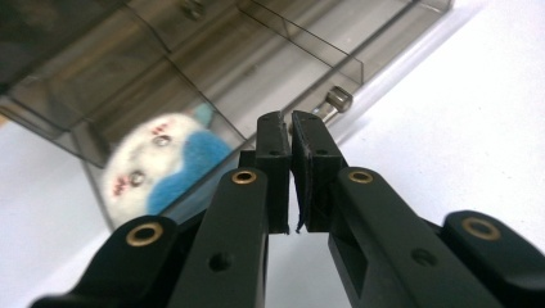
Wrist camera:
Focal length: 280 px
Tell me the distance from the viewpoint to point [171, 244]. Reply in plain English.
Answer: The depth of point [171, 244] is 5.8 cm.
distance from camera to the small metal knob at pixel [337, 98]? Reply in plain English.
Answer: The distance from the camera to the small metal knob at pixel [337, 98] is 13.7 cm.
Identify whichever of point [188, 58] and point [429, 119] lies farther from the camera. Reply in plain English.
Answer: Comparing how far point [188, 58] and point [429, 119] are from the camera, the farther is point [188, 58].
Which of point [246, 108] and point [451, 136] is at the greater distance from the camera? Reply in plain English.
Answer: Of the two, point [246, 108] and point [451, 136], the farther is point [246, 108].
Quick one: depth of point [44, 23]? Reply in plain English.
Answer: Along the camera's viewing axis, point [44, 23] is 12.4 cm out.
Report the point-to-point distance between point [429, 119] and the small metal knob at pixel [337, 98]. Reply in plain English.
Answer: A straight line from point [429, 119] to the small metal knob at pixel [337, 98] would be 4.8 cm long.
